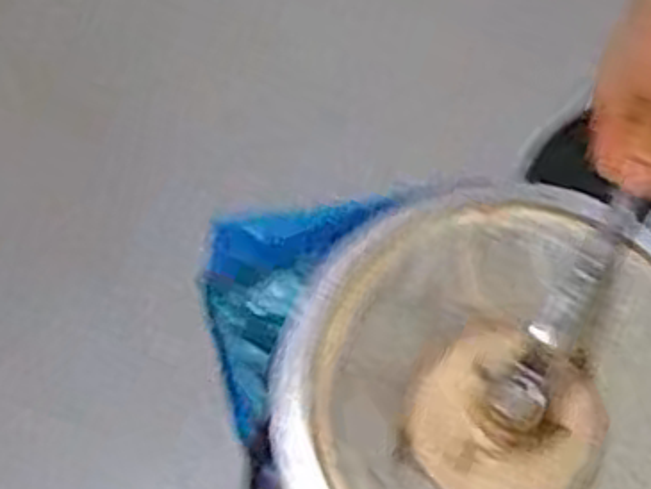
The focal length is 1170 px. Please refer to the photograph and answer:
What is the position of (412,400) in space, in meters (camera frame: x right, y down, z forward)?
(0.044, 0.078, 0.583)

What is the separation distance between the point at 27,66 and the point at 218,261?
293 mm

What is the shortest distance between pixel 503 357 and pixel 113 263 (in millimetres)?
618

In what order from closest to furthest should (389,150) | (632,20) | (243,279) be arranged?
(632,20)
(243,279)
(389,150)

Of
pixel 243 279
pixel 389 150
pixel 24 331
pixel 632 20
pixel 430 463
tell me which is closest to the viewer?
pixel 632 20

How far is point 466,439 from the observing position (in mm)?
580

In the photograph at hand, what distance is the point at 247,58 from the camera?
1.17 meters

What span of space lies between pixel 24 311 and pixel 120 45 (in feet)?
0.88

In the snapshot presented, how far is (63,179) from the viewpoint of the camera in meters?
1.12

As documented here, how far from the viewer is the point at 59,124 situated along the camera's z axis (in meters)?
1.12

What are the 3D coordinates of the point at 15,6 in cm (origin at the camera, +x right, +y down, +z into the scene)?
(-28.0, -21.5, 107.0)

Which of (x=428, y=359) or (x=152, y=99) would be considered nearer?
(x=428, y=359)

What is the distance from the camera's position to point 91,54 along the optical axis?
1123 mm

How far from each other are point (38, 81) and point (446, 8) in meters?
0.42

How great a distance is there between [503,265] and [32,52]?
2.119 ft

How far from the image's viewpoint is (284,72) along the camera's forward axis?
118.2 cm

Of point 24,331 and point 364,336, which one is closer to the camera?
point 364,336

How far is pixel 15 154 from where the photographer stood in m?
1.10

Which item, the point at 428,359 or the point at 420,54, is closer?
the point at 428,359

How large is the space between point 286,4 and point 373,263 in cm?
66.7

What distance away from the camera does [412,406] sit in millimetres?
582

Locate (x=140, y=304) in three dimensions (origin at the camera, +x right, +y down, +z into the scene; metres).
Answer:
(-0.178, 0.058, 1.129)

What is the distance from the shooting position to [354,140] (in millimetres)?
1206
